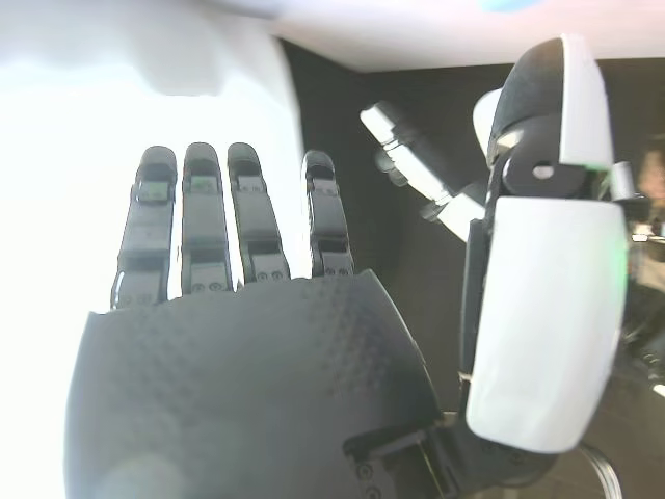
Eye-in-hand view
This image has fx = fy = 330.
How far is the point at (45, 36) from me, looking through this camera?
Answer: About 10.9 in.
